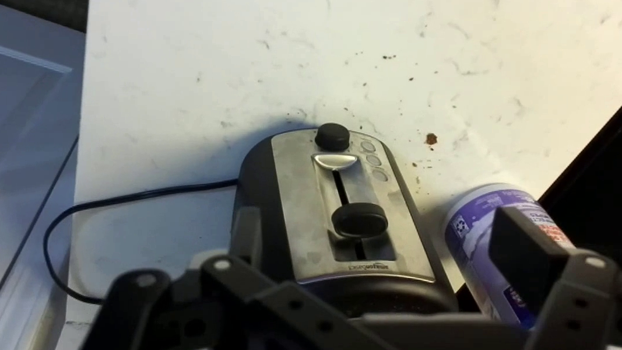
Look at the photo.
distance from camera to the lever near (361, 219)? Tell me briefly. Roughly 0.271 m.
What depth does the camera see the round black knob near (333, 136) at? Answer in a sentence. Its depth is about 0.349 m.
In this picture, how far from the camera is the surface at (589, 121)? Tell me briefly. Looks like 0.439 m.
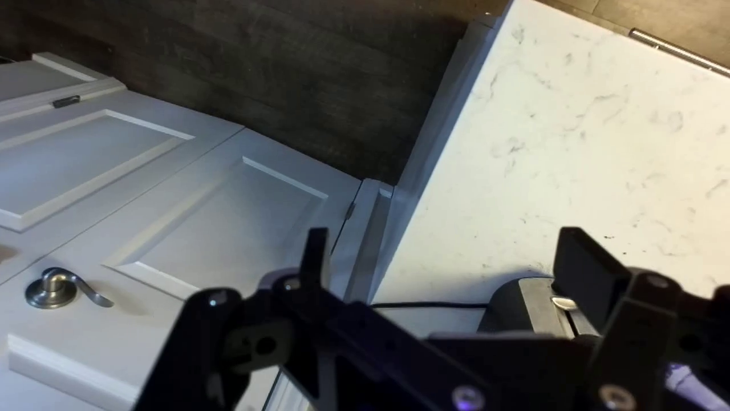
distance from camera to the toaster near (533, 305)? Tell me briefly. Roughly 0.492 m.
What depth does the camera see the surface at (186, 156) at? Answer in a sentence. Its depth is about 1.246 m.
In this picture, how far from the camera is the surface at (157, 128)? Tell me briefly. Looks like 1.350 m.
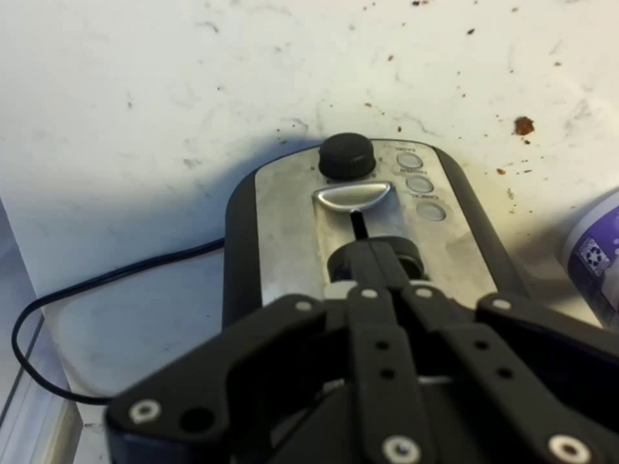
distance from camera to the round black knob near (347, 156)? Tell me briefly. Roughly 0.232 m.
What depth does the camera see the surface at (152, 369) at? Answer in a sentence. Its depth is about 0.421 m.
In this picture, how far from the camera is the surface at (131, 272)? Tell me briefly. Looks like 0.335 m.
